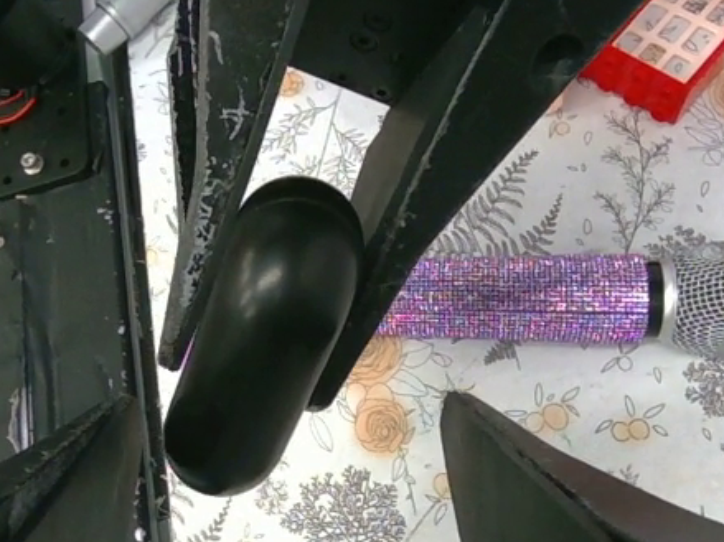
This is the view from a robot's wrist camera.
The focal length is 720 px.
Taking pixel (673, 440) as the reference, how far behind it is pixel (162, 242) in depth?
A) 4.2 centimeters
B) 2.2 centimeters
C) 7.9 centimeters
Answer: C
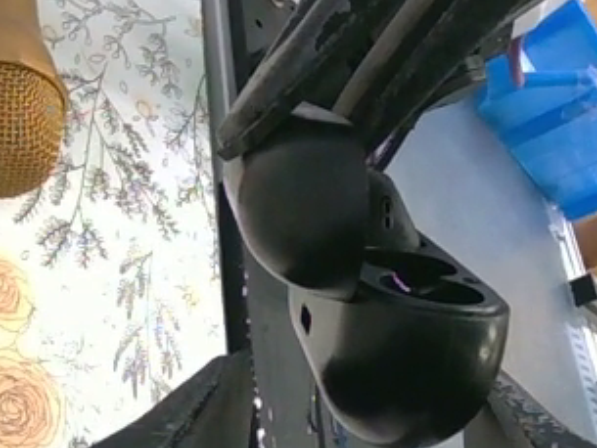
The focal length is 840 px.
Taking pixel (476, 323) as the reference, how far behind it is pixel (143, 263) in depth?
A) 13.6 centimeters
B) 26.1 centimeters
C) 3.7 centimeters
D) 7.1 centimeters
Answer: B
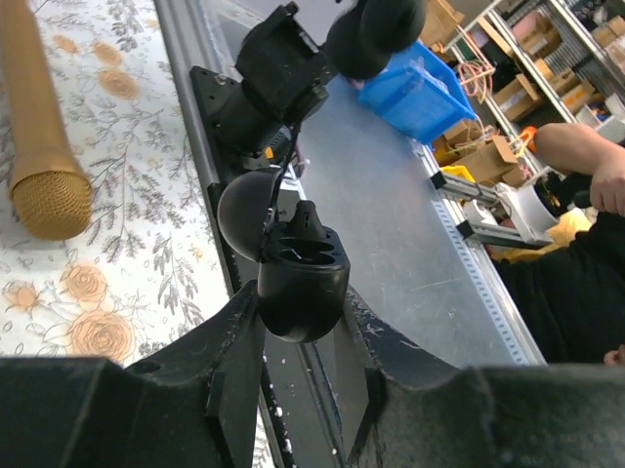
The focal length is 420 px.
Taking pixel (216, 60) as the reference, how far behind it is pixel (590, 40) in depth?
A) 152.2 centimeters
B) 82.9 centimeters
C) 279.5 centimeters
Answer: C
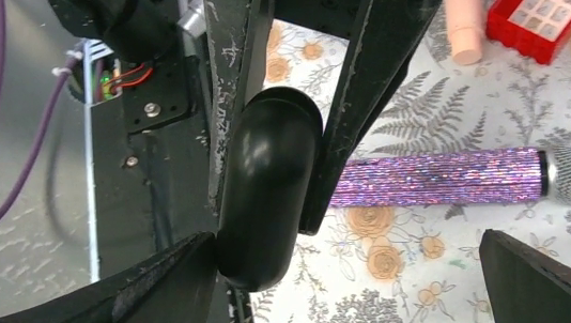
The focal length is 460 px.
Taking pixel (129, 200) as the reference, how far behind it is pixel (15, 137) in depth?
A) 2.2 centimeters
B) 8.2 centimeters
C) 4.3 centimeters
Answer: B
